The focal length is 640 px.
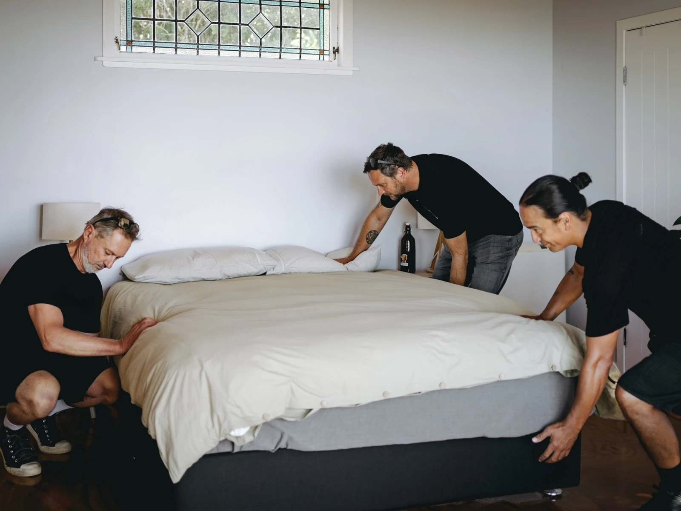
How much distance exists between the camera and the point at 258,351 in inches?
69.6

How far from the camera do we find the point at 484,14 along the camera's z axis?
14.1ft

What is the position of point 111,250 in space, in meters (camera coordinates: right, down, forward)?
(-0.86, -0.02, 2.40)

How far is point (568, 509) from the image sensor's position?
214cm

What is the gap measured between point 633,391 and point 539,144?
9.33 ft

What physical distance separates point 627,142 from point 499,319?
7.32ft

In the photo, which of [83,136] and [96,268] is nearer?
[96,268]

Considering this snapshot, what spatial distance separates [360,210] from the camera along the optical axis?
4.07 m

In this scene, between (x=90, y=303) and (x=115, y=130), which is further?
(x=115, y=130)

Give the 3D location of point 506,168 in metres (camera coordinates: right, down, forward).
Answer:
(1.15, -0.60, 4.41)

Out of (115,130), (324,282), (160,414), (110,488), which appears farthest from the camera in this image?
(115,130)

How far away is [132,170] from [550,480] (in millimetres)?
2715

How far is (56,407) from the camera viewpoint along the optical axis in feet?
11.2

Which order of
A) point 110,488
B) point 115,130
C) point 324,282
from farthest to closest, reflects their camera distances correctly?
point 115,130 → point 324,282 → point 110,488

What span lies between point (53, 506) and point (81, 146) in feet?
6.71

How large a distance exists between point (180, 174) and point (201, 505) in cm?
236

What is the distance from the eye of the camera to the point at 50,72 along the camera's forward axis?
137 inches

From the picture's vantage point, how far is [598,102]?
404cm

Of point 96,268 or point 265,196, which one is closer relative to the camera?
point 96,268

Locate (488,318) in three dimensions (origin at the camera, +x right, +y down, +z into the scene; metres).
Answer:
(0.50, 0.21, 2.16)

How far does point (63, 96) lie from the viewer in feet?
11.5

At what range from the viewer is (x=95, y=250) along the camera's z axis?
240 centimetres

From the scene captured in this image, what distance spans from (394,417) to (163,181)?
2336mm
